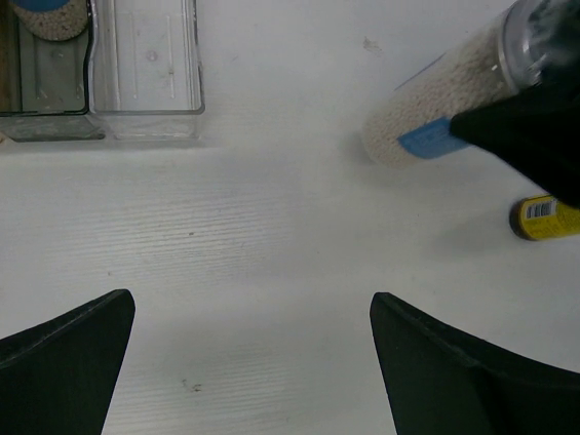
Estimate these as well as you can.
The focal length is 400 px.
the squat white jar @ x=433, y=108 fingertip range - 0.16 metres
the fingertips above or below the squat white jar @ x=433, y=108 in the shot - below
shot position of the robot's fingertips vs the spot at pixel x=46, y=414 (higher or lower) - higher
